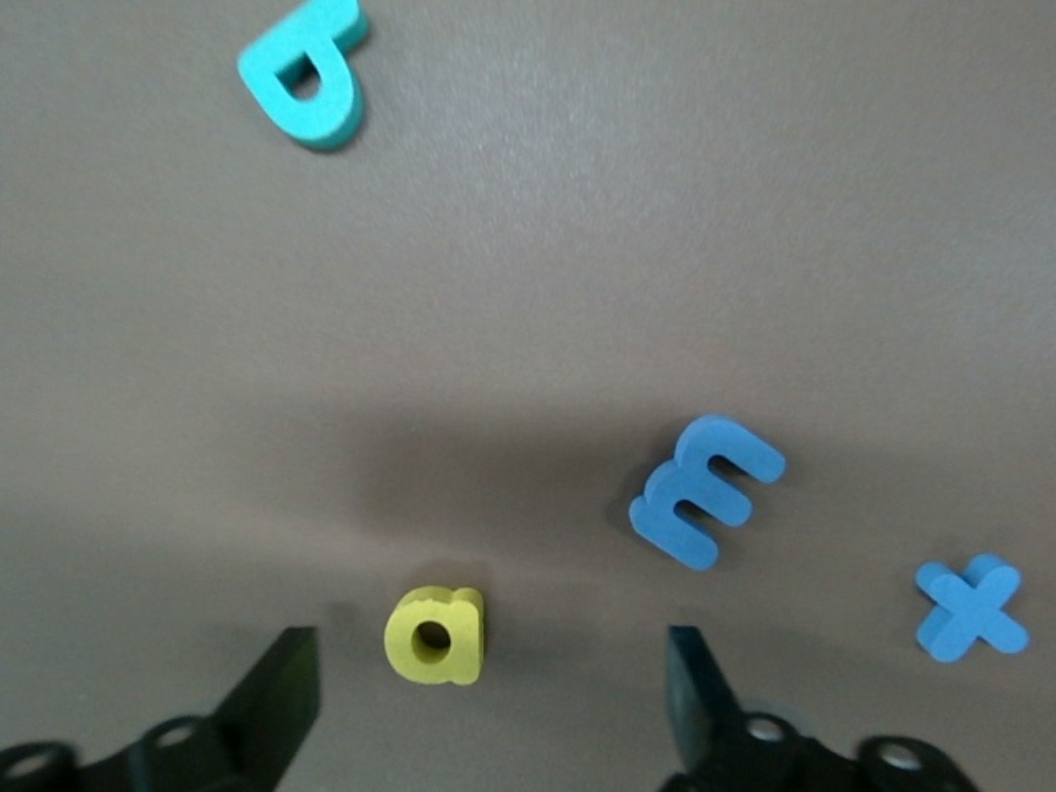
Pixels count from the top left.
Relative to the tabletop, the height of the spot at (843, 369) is 0.0 centimeters.
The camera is 16.1 centimeters above the tabletop.
